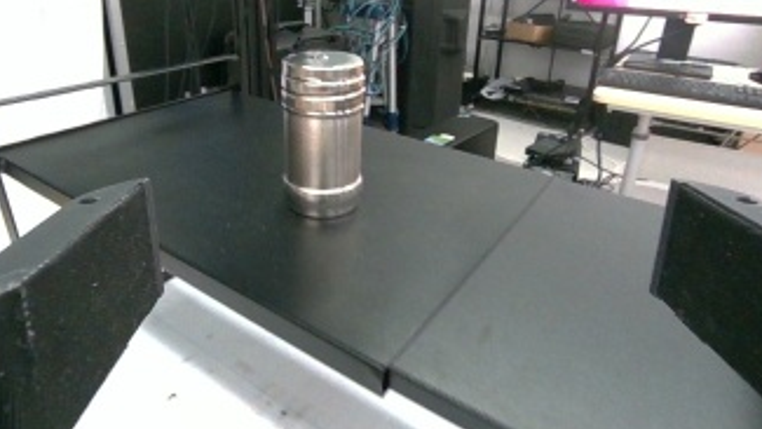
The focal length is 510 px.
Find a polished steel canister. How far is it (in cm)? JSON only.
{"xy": [322, 83], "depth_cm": 23.6}
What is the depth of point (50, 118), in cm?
164.6
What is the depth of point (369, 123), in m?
2.62
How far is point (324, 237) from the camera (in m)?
0.25
